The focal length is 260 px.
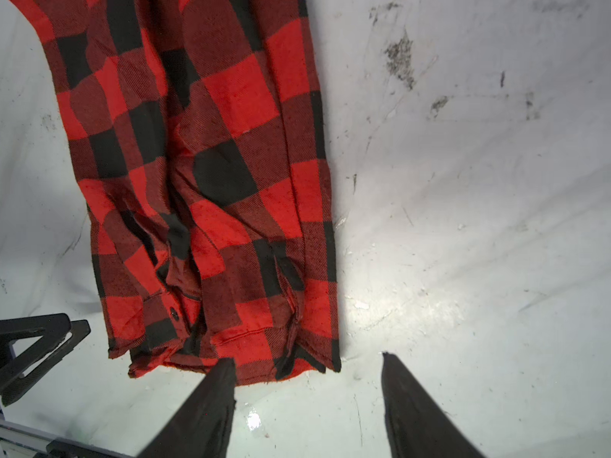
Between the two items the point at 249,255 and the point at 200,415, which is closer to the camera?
the point at 200,415

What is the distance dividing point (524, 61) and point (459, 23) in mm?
38

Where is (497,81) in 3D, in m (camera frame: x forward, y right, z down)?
(0.136, 0.102, -0.074)

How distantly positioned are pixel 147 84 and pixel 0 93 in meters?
0.27

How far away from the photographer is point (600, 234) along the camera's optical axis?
0.13 m

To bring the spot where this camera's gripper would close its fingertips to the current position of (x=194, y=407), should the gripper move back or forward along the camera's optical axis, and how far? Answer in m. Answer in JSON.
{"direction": "back", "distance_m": 0.025}

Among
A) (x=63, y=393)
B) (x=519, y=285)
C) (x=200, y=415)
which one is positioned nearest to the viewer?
(x=200, y=415)

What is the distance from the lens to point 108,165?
0.754ft

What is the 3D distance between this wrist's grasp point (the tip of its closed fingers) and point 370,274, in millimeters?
100

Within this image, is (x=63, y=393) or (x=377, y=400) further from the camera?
(x=63, y=393)

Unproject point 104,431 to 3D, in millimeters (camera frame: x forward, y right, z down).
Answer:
(361, -277, 261)

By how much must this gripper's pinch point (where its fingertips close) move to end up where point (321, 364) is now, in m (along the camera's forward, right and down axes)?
(0.099, 0.013, 0.046)

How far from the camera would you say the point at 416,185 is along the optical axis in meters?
0.16

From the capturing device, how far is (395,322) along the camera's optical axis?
183 millimetres

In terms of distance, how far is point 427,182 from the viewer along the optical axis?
158mm

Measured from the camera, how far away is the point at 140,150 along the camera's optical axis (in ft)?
0.64

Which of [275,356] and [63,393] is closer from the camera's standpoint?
[275,356]

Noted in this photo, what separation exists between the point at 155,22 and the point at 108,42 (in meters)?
0.04

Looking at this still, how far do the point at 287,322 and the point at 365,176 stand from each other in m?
0.11

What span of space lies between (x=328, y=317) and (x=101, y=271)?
0.22 metres

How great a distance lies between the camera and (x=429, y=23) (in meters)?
0.14

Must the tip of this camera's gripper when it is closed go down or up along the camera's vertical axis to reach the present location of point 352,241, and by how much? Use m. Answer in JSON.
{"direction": "up", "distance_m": 0.040}

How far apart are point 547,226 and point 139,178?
0.27 m

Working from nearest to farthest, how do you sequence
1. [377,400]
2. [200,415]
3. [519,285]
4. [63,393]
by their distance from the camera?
[200,415] → [519,285] → [377,400] → [63,393]

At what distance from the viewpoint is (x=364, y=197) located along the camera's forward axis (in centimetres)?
17.3

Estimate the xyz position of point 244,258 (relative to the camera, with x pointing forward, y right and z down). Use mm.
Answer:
(193, -46, 21)

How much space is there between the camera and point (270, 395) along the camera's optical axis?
0.24 metres
